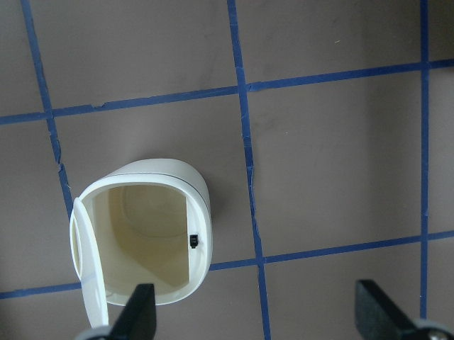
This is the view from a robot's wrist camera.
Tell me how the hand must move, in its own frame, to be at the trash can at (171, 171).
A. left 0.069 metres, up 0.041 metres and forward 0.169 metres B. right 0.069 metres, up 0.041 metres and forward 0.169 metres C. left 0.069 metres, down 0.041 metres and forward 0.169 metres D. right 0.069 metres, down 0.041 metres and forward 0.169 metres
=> A.
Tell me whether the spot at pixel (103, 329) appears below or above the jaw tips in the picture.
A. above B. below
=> B.
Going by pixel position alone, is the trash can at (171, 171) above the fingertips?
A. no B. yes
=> B.
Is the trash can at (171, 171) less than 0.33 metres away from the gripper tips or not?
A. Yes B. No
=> A.
